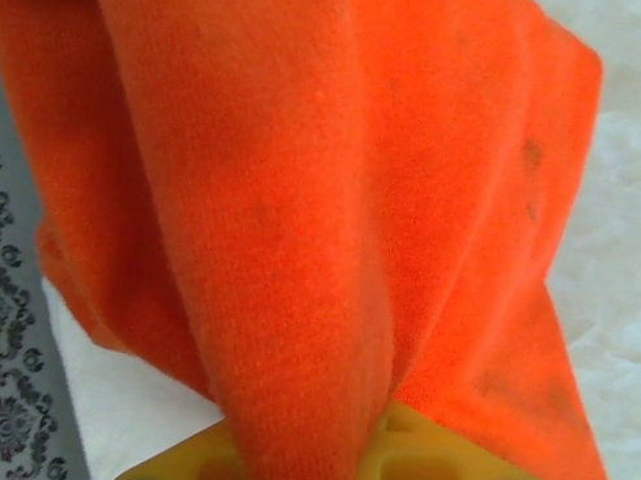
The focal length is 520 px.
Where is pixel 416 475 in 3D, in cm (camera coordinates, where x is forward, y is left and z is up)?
(7.2, -1.3, -3.3)

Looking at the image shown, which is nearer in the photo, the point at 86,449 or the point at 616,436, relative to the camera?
the point at 86,449

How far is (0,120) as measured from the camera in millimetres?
315

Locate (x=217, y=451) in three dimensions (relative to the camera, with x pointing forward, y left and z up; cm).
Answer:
(7.0, 1.4, -2.9)

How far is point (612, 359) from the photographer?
0.271m

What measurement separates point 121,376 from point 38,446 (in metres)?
0.095

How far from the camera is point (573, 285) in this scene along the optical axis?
27.8cm

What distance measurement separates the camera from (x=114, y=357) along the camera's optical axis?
21.0cm

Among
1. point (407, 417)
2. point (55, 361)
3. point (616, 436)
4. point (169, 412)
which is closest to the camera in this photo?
point (407, 417)

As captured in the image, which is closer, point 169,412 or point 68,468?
point 169,412

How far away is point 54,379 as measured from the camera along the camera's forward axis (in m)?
0.287

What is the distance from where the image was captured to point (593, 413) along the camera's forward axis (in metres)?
0.270

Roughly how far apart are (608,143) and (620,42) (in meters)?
0.059

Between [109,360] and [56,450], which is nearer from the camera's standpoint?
[109,360]

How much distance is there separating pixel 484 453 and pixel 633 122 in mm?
276

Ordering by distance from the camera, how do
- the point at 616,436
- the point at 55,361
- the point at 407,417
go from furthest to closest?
the point at 55,361 > the point at 616,436 > the point at 407,417

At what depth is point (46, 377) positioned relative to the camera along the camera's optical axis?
11.06 inches

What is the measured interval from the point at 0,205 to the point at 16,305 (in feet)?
0.192

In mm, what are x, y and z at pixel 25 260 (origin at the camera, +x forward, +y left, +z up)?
(296, 170, -12)

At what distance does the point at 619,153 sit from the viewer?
0.281 metres

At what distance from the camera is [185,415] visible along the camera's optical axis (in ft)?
0.661

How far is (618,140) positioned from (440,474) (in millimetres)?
274

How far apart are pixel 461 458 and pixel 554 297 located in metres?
0.234
